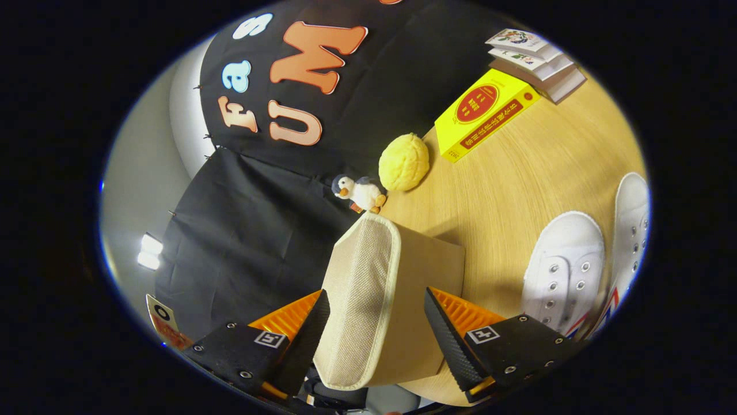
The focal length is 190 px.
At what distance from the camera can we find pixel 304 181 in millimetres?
1122

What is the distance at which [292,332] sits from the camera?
76 millimetres

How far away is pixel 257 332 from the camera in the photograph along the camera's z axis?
6.4cm

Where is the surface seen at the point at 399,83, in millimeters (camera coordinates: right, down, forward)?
(80, -505, 480)

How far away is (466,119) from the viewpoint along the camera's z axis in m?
0.308

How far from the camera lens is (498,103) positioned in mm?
219

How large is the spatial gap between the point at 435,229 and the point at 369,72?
60.1 cm

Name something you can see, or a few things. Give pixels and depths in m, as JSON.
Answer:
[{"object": "storage box", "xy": [420, 287], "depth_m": 0.188}, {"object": "wooden table", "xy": [519, 184], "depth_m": 0.202}, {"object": "small plush penguin", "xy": [360, 193], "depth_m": 0.670}, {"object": "bumpy yellow ball", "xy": [404, 162], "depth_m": 0.430}, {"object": "yellow book", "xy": [483, 115], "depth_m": 0.254}]

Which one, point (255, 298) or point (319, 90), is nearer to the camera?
point (319, 90)

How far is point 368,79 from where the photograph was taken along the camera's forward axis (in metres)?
0.485

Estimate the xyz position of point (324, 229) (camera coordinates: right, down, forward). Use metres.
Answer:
(-0.310, 0.102, 1.124)

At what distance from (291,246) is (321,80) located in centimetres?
99.1

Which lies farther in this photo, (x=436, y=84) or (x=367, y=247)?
(x=436, y=84)

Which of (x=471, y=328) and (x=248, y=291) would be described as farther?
(x=248, y=291)

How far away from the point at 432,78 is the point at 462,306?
669 mm

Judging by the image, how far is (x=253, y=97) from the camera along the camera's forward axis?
0.570 meters

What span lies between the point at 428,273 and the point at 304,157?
0.997 m

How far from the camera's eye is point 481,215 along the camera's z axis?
0.838 feet
